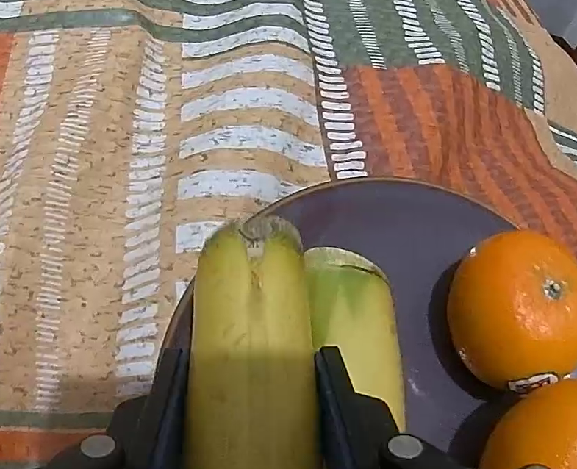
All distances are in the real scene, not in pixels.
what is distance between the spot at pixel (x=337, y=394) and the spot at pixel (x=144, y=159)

14.1 centimeters

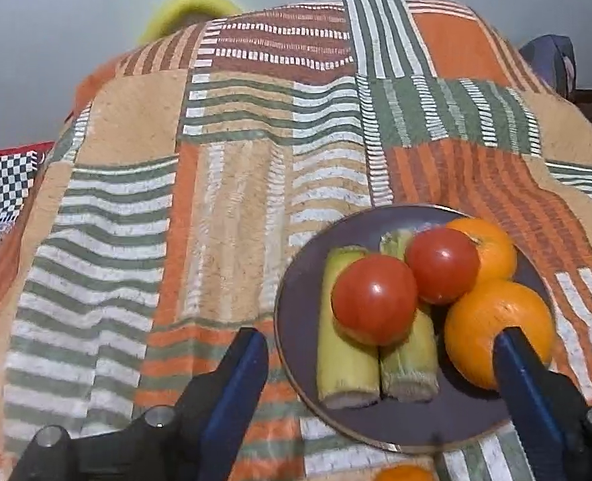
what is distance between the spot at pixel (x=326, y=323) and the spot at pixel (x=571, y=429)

18.8 centimeters

